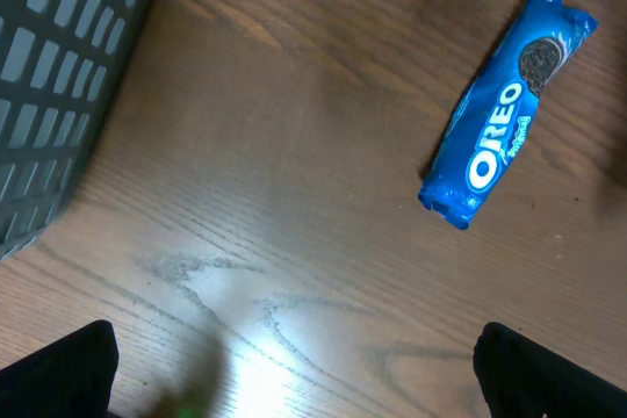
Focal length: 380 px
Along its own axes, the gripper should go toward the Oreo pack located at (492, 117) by 0.156 m to the right and 0.008 m up.
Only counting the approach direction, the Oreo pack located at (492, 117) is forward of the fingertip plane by 0.223 m.
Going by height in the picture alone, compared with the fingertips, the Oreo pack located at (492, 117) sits higher.
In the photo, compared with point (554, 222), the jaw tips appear lower.
